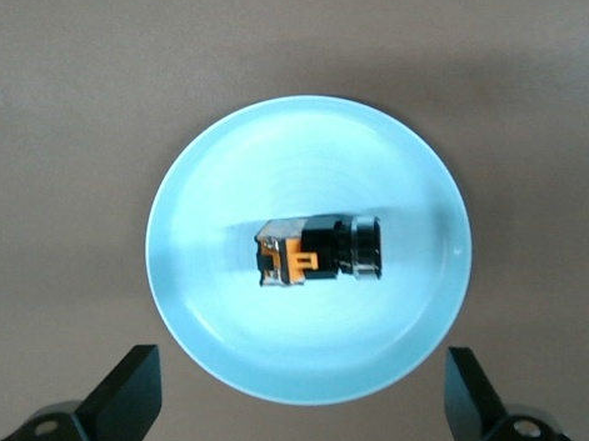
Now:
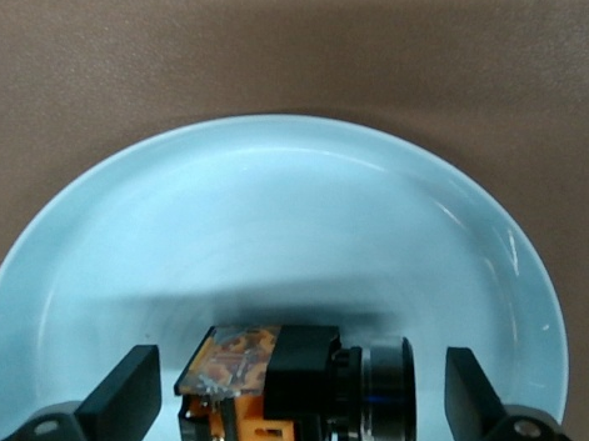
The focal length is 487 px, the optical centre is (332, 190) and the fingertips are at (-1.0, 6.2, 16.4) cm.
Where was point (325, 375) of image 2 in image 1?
[333, 231]
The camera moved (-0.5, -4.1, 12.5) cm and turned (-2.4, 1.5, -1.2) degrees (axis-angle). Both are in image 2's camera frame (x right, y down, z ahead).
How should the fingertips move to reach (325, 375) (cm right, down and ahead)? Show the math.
Match in image 1: (333, 231)
Lens distortion: small
With the camera's turn undone = (333, 231) rotated by (2.4, -1.5, 1.2) degrees = (320, 210)
Parallax in y = 210 - 375 = -165 px
Pixels from centre = 210 - 190 = 20 px
Depth = (focal length * move down - pixels from centre * move ahead) / parallax = (487 * (-4.1) - 20 * 12.5) / (-165) = (-1996.7 - 250) / (-165) = -2246.7 / (-165) = 13.6 cm
Right of the camera = (x - centre x) * depth / focal length = (325 - 332) * 13.6 / 487 = -0.2 cm
Down from the camera = (y - centre y) * depth / focal length = (375 - 190) * 13.6 / 487 = 5.2 cm
Offset = (right, down, depth) - fingertips = (-0.2, 5.2, 13.6) - (-1.0, 6.2, 16.4) = (0.8, -1.0, -2.8) cm
Between the fingers? maybe
